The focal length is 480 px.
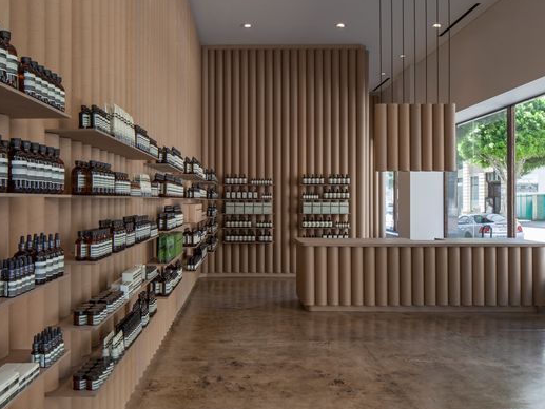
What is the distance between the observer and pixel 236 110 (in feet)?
32.4

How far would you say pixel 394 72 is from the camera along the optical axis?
12.3 meters

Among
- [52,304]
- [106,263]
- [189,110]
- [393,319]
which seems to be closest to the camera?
[52,304]

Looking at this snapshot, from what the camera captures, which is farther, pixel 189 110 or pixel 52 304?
pixel 189 110

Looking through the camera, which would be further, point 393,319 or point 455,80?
point 455,80

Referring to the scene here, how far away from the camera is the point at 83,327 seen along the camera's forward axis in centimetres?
252

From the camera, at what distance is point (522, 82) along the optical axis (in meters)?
7.23

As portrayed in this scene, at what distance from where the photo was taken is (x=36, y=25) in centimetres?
221

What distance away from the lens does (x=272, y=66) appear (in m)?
9.95

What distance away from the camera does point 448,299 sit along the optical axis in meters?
7.02

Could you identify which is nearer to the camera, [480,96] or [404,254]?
[404,254]

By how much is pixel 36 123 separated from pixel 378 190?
944cm

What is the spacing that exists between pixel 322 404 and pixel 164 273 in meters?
2.00

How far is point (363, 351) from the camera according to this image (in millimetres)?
5120

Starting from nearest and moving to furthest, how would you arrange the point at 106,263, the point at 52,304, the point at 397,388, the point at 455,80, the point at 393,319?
1. the point at 52,304
2. the point at 106,263
3. the point at 397,388
4. the point at 393,319
5. the point at 455,80

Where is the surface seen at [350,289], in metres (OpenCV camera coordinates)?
(1.11, 1.21, 6.97)

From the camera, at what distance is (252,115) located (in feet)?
32.5

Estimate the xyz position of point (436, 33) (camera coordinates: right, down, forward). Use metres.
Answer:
(3.08, -3.22, 9.26)

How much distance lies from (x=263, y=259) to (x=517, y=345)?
5.28 m

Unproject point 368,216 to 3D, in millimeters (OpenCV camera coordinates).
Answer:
(2059, 262, 10560)

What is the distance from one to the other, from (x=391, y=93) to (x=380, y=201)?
3.60 m

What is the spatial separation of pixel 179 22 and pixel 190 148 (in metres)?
2.10

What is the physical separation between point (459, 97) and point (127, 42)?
24.0ft
